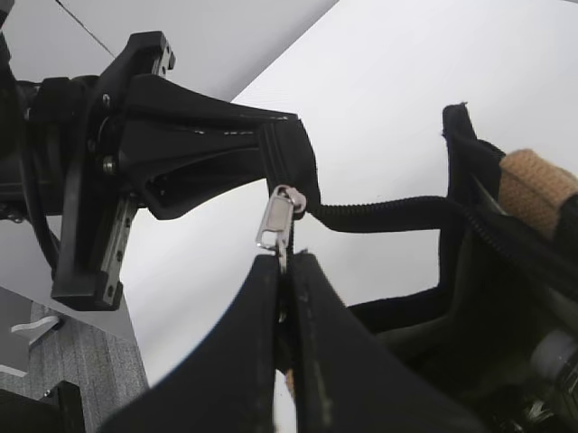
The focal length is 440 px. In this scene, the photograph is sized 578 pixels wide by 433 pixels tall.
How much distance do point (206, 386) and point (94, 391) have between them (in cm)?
173.6

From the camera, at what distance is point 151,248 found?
1.920 ft

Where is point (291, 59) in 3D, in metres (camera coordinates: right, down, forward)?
(0.000, -0.198, 0.626)

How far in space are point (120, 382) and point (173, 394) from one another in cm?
163.4

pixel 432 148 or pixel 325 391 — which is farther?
pixel 432 148

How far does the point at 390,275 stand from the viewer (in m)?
0.373

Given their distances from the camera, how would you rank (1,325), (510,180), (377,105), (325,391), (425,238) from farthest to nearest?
(1,325), (377,105), (425,238), (510,180), (325,391)

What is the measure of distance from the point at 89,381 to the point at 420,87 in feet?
5.229

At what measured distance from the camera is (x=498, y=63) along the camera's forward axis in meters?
0.418

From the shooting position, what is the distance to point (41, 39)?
61.4cm

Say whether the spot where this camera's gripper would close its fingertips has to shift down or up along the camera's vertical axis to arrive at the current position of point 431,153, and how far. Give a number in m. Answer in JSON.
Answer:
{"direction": "up", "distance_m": 0.068}

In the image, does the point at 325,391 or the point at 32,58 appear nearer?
the point at 325,391

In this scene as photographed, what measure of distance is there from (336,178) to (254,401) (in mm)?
408

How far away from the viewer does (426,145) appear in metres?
0.417

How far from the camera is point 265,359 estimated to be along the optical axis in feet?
0.238

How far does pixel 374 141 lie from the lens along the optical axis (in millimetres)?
458

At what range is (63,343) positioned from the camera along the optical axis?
1781mm

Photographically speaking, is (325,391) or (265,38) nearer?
(325,391)

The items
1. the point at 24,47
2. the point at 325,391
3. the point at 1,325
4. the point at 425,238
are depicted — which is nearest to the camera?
the point at 325,391

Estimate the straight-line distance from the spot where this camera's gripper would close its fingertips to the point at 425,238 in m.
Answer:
0.276

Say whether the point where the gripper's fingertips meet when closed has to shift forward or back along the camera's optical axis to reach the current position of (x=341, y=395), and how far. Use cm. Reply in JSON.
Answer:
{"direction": "back", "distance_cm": 5.9}

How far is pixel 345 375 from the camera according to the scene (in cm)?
6.8

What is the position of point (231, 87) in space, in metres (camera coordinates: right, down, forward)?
(-0.099, -0.189, 0.741)

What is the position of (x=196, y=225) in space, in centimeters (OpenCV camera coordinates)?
(-11.8, 3.2, 55.4)

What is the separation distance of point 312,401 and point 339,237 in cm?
36.4

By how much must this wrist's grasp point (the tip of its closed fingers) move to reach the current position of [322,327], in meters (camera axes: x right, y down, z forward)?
(0.007, -0.002, -0.039)

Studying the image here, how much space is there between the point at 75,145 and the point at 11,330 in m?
1.943
